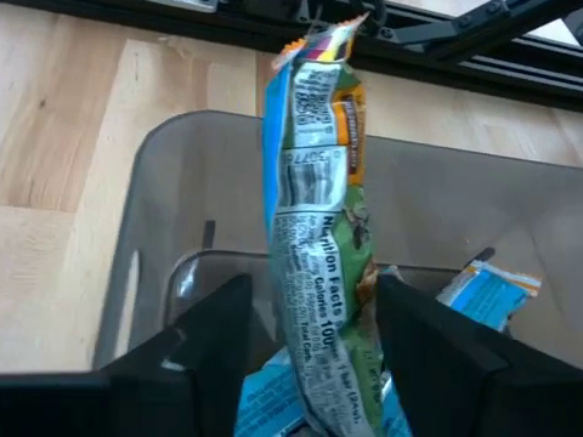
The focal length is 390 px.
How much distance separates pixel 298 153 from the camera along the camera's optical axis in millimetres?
102

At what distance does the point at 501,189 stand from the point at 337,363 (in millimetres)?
221

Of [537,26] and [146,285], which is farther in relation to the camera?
[537,26]

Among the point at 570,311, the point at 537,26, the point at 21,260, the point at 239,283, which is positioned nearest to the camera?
the point at 239,283

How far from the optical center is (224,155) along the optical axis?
22.2 cm

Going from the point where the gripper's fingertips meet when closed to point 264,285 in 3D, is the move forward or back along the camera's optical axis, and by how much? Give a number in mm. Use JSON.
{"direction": "forward", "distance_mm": 78}

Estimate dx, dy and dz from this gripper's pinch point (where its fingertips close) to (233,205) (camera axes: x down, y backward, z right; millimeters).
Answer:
(-27, -97, -37)

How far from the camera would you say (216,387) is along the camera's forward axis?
69 mm

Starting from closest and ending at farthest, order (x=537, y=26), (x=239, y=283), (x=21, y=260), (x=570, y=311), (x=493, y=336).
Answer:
1. (x=493, y=336)
2. (x=239, y=283)
3. (x=21, y=260)
4. (x=570, y=311)
5. (x=537, y=26)

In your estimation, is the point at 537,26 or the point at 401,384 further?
the point at 537,26

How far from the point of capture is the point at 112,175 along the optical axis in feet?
0.646

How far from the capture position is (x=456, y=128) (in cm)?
29.5

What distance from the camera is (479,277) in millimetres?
182

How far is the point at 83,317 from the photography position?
15.9 cm

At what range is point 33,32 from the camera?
23.1 cm

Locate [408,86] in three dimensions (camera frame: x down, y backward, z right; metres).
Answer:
(-0.101, -0.306, 0.090)

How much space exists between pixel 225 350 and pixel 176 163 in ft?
0.512

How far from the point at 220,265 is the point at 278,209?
9.1 cm

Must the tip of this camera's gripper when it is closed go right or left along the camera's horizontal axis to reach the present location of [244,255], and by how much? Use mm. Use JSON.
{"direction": "left", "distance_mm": 29}

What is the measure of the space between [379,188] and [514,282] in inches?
3.53

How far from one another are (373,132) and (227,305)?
0.211 m

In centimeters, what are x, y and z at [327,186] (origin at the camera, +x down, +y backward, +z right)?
(-0.8, -10.2, 0.9)

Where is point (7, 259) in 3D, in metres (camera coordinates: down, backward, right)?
(0.017, -0.162, -0.121)

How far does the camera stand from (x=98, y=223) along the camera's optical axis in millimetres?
181

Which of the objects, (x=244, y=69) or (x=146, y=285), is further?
(x=244, y=69)

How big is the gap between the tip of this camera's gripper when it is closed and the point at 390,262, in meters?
0.115

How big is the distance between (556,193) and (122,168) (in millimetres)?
292
